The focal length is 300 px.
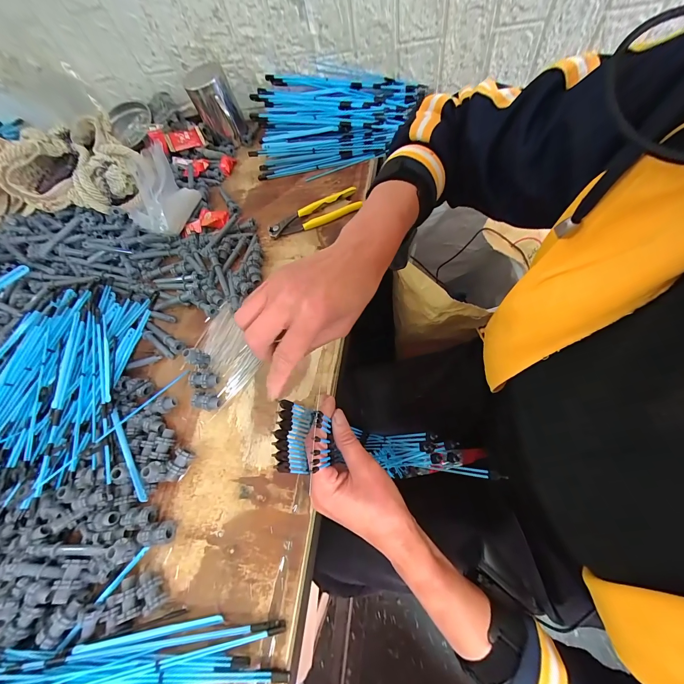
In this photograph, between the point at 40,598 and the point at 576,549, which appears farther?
the point at 40,598

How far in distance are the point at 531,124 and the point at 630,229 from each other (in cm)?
13.3

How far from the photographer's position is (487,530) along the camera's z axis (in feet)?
1.23

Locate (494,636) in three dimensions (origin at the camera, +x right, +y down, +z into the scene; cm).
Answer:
(11.8, 22.8, 23.2)

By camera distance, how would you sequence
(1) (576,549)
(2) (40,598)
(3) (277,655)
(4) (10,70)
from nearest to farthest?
(1) (576,549) → (3) (277,655) → (2) (40,598) → (4) (10,70)

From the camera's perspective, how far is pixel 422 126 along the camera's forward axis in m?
0.31

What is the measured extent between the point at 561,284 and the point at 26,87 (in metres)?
1.18

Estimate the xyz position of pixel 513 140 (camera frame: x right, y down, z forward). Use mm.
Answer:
(149, -175, 260)

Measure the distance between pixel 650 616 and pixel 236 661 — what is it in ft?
1.10

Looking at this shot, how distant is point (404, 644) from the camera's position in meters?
0.86

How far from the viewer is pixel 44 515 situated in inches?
14.42

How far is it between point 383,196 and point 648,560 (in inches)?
13.02

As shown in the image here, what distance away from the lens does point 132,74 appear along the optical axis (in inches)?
25.47

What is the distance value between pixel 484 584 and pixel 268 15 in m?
0.88

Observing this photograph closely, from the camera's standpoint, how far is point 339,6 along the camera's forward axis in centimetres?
52.2

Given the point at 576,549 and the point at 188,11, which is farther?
the point at 188,11

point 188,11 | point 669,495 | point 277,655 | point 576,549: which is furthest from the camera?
point 188,11

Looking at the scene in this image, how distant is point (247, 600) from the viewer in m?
0.32

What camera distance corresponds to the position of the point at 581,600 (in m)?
0.35

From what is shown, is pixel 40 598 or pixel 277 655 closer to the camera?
pixel 277 655

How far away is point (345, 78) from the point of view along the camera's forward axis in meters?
0.58

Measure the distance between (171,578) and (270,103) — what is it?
76.7 centimetres

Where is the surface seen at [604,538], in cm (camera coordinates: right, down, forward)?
(18.3, 13.7, 20.9)
